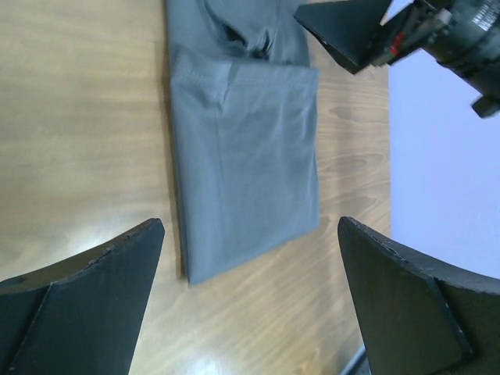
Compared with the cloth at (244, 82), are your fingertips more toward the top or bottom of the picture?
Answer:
bottom
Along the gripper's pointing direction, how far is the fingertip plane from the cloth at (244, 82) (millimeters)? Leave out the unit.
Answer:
148
